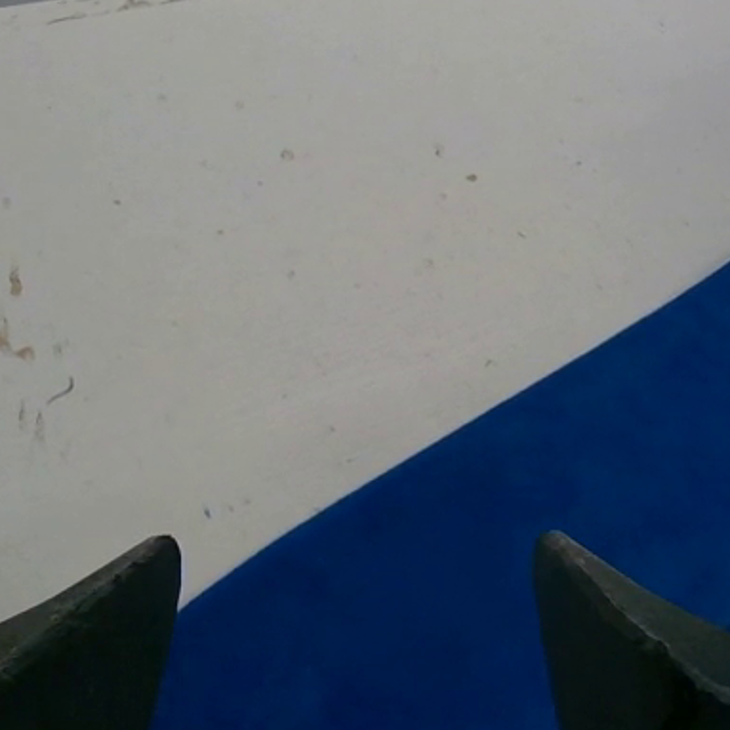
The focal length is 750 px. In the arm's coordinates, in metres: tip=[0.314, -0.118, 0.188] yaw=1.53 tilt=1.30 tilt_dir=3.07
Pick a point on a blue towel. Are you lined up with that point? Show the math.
Blue towel: pixel (355, 715)
Spot straight below the gripper: (325, 669)
Offset right in the picture ≈ 0.013 m
Offset up in the picture ≈ -0.018 m
Picture right, in the arm's axes = (cos(yaw), sin(yaw)) = (cos(1.53), sin(1.53)) = (0.041, 0.999)
Picture up, in the arm's axes = (-sin(yaw), cos(yaw)) = (-0.999, 0.041)
Move = offset right × picture right + offset up × picture up = 0.013 × (0.041, 0.999) + (-0.018) × (-0.999, 0.041) = (0.019, 0.012) m
New position = tip + move = (0.314, -0.118) + (0.019, 0.012) = (0.333, -0.106) m
Length of the move = √(0.019² + 0.012²) = 0.022 m
Lined up (within 0.02 m)? 0.022 ≥ 0.02, so no
